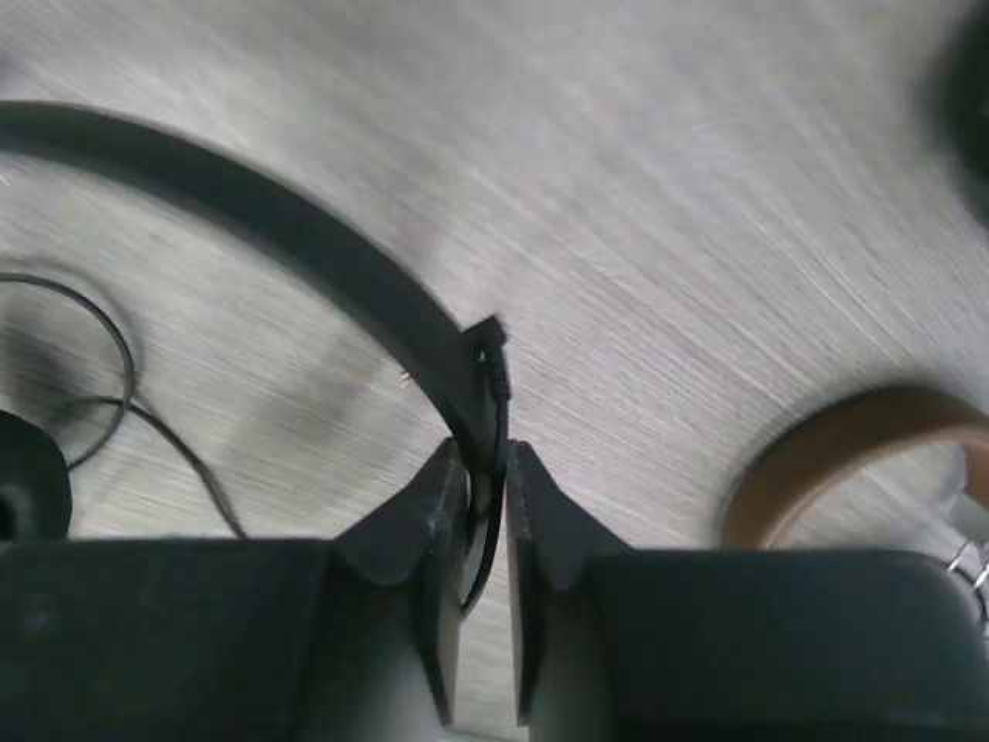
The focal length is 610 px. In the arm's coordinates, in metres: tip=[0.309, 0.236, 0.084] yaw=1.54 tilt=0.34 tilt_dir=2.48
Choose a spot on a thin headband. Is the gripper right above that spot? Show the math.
Thin headband: pixel (359, 266)
Going straight down, the gripper lands at: (485, 443)
Offset right in the image ≈ -0.024 m
Offset up in the image ≈ 0.046 m
Image right, in the arm's axes = (cos(yaw), sin(yaw)) = (cos(1.54), sin(1.54)) = (0.031, 1.000)
Image up, in the arm's axes = (-sin(yaw), cos(yaw)) = (-1.000, 0.031)
Move = offset right * image right + offset up * image up = -0.024 * (0.031, 1.000) + 0.046 * (-1.000, 0.031) = (-0.047, -0.023) m
New position = tip + move = (0.309, 0.236) + (-0.047, -0.023) = (0.262, 0.213) m
Length of the move = sqrt((-0.047)^2 + (-0.023)^2) = 0.052 m
Lined up (within 0.02 m)? 0.052 >= 0.02, so no
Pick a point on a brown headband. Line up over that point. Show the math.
Brown headband: pixel (866, 449)
Going straight down, the gripper lands at: (485, 443)
Offset right in the image ≈ 0.172 m
Offset up in the image ≈ -0.071 m
Image right, in the arm's axes = (cos(yaw), sin(yaw)) = (cos(1.54), sin(1.54)) = (0.031, 1.000)
Image up, in the arm's axes = (-sin(yaw), cos(yaw)) = (-1.000, 0.031)
Move = offset right * image right + offset up * image up = 0.172 * (0.031, 1.000) + (-0.071) * (-1.000, 0.031) = (0.076, 0.170) m
New position = tip + move = (0.309, 0.236) + (0.076, 0.170) = (0.385, 0.406) m
Length of the move = sqrt(0.076^2 + 0.170^2) = 0.186 m
Lined up before moving (within 0.02 m)? 0.186 >= 0.02, so no
